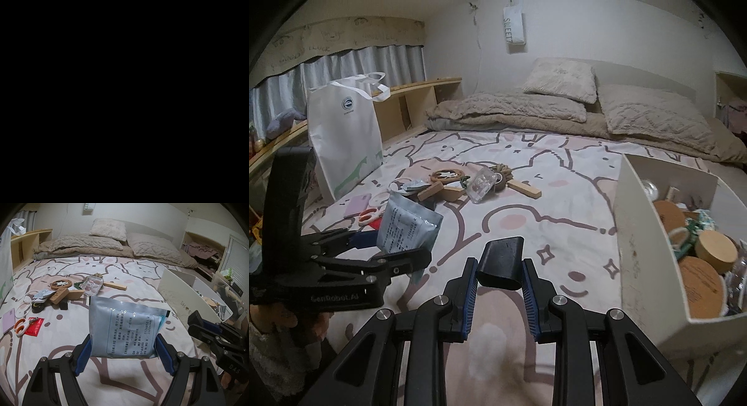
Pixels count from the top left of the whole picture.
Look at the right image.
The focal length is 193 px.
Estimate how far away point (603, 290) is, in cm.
20.1
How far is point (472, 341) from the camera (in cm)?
17.1
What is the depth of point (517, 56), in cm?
92.9
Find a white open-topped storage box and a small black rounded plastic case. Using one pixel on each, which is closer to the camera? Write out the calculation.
White open-topped storage box: at (650, 259), depth ≈ 13.3 cm
Small black rounded plastic case: at (502, 263), depth ≈ 10.9 cm
Compare the depths: 10.9 < 13.3
Closer to the camera: small black rounded plastic case
